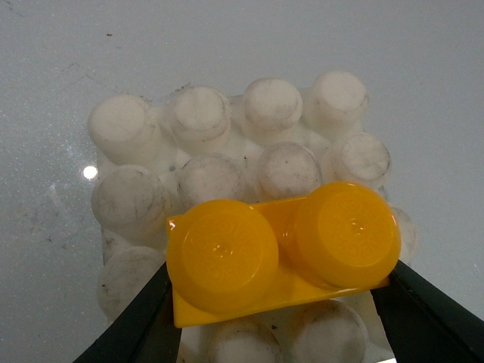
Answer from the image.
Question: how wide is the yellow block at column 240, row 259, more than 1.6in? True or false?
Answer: False

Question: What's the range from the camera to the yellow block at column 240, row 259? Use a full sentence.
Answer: Relative to the camera, the yellow block at column 240, row 259 sits at a depth of 6.9cm.

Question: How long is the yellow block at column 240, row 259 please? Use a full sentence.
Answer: At full length, the yellow block at column 240, row 259 measures close to 5.7cm.

